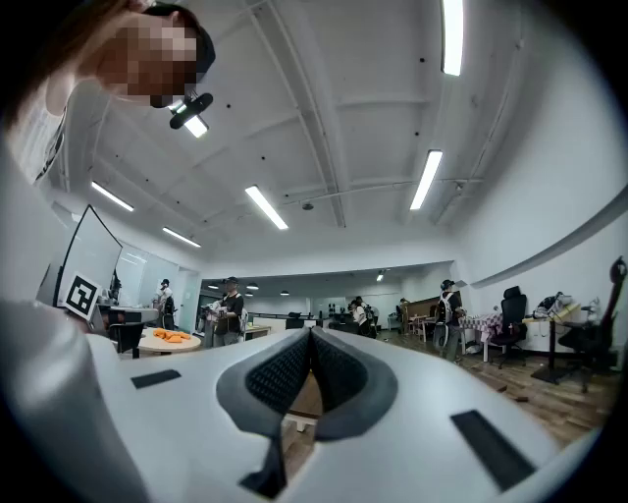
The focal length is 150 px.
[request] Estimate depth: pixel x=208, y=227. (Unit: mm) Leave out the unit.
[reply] 3971
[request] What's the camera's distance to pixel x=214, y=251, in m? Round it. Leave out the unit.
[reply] 4.96
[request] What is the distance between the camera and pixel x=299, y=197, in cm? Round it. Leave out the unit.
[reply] 318
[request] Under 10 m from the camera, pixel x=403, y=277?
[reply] yes
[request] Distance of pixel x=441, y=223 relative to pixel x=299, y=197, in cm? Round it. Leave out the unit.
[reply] 360
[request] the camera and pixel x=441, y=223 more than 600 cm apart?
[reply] no
